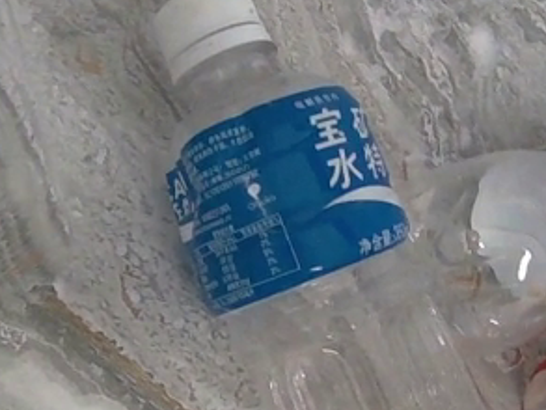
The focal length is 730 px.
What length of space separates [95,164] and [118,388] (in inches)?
2.73

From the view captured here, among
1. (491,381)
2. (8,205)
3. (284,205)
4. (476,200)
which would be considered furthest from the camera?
(491,381)

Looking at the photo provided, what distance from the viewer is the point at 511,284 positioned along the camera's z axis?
0.726 ft

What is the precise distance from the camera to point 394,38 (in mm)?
307

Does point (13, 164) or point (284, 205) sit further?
point (13, 164)

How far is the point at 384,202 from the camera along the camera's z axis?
200 mm

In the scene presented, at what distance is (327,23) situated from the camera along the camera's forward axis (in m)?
0.291

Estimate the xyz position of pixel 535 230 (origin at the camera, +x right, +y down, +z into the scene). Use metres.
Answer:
(0.077, 0.008, 0.227)

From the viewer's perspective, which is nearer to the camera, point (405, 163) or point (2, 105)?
point (2, 105)

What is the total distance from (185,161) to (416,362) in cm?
8.2

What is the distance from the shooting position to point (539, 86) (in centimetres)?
34.5

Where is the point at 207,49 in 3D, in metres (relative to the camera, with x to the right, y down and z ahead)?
(-0.019, -0.043, 0.209)

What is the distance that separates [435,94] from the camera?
310 millimetres

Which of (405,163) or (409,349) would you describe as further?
(405,163)

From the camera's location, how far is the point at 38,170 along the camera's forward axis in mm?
216

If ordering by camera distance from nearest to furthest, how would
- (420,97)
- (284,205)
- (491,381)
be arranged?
1. (284,205)
2. (491,381)
3. (420,97)

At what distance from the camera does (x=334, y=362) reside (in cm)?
23.9

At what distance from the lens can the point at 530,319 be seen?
0.740 ft

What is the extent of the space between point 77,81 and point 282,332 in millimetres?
104

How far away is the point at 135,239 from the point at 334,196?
2.72 inches

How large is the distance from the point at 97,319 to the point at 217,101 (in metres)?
0.072

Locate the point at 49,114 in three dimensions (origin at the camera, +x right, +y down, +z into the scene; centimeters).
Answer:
(-6.9, -2.8, 22.3)

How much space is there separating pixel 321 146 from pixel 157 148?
6.8cm
